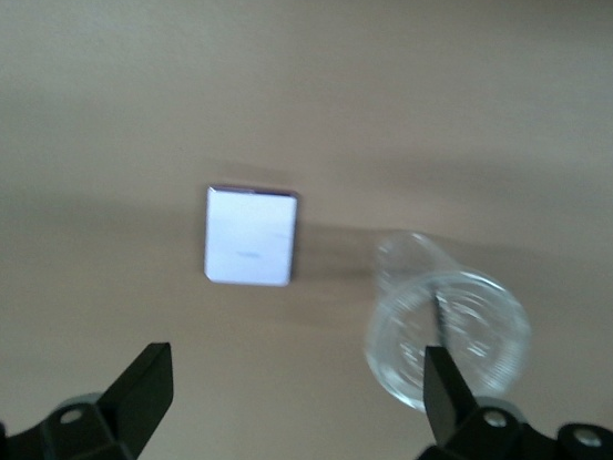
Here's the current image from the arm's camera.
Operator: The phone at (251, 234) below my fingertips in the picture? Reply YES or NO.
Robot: NO.
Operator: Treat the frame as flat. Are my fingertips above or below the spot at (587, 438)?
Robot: In the frame, the fingertips are above the spot at (587, 438).
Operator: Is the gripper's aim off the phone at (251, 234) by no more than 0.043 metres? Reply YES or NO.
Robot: NO
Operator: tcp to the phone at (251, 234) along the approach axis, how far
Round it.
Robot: About 9 inches along the axis.
